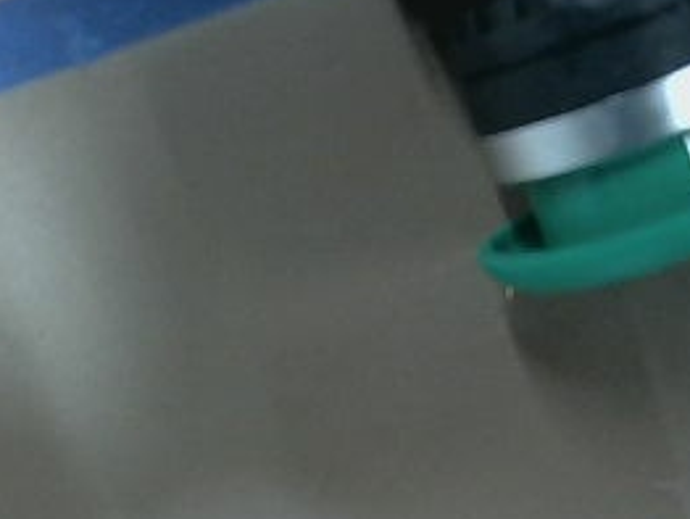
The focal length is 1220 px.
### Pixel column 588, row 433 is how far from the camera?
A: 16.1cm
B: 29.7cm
A

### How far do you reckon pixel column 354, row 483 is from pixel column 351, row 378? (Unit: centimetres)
1.5cm

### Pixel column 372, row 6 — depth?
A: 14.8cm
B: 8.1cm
A

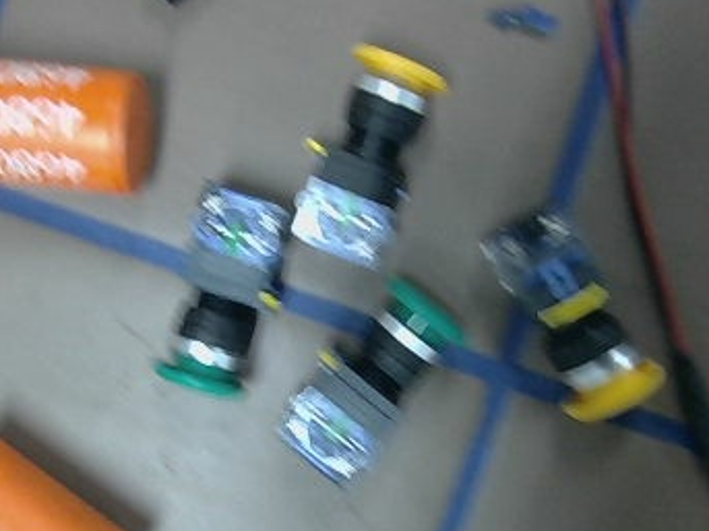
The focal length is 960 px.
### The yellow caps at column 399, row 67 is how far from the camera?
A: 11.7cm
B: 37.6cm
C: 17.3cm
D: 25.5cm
B

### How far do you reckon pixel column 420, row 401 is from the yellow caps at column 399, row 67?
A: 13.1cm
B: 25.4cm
A

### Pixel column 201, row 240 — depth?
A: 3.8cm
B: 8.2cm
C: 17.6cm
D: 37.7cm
D

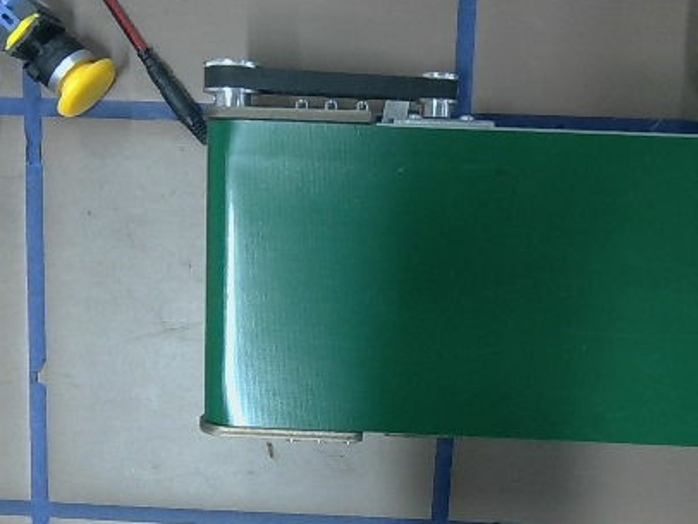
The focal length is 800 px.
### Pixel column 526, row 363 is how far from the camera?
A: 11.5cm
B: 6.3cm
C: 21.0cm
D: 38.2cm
D

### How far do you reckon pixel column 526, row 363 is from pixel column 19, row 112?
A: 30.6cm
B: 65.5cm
A

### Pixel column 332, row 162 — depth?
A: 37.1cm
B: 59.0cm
A

